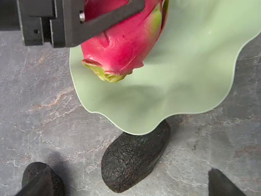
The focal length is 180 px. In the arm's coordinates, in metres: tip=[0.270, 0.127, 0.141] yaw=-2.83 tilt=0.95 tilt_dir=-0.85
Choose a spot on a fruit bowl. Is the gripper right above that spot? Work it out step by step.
Fruit bowl: at (203, 47)
Spot straight below the gripper: (183, 164)
Error right in the picture ≈ 0.040 m
Error up in the picture ≈ 0.125 m
Picture right, in the arm's axes = (cos(yaw), sin(yaw)) = (cos(-2.83), sin(-2.83)) = (-0.952, -0.307)
Picture up, in the arm's axes = (-sin(yaw), cos(yaw)) = (0.307, -0.952)
Move = error right × picture right + error up × picture up = 0.040 × (-0.952, -0.307) + 0.125 × (0.307, -0.952) = (0.000, -0.131) m
Goal = tip + move = (0.270, 0.127) + (0.000, -0.131) = (0.270, -0.004) m
Distance to move = √(0.000² + (-0.131)²) = 0.131 m
Lined up (within 0.02 m)? 0.131 ≥ 0.02, so no
